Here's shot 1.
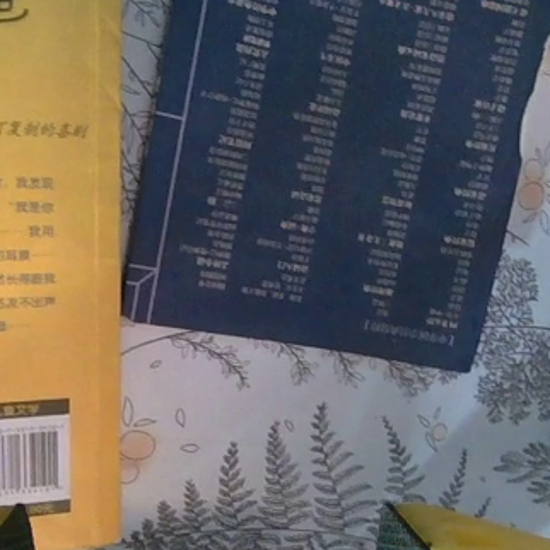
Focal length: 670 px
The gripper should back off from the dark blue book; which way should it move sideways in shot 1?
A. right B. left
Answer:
B.
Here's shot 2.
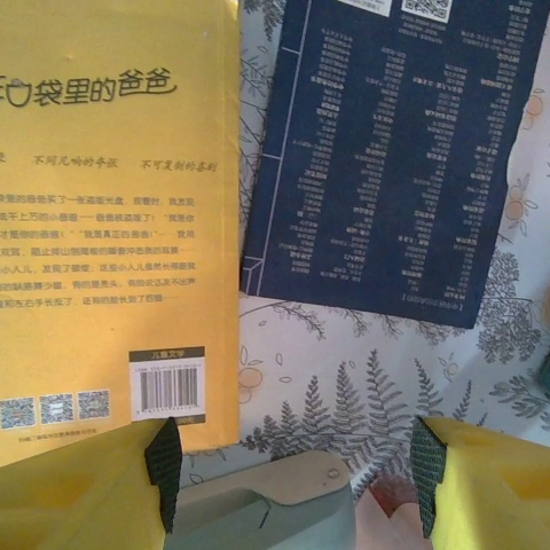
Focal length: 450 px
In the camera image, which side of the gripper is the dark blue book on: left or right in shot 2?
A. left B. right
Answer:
B.
